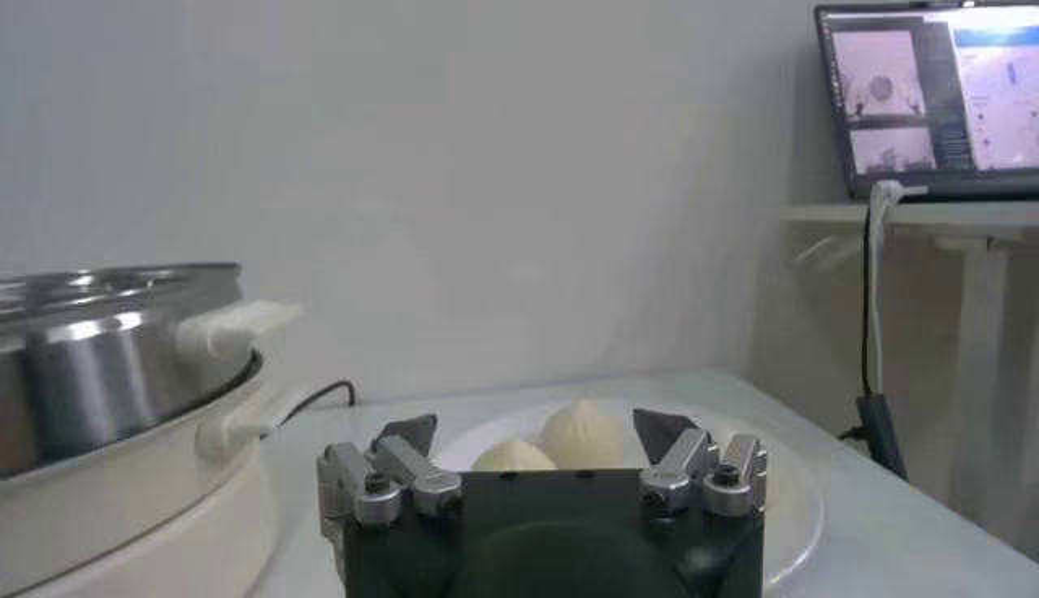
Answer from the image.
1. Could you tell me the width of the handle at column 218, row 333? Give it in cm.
~3 cm
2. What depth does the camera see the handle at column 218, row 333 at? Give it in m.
~0.31 m
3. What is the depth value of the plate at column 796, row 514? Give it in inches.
~15 in
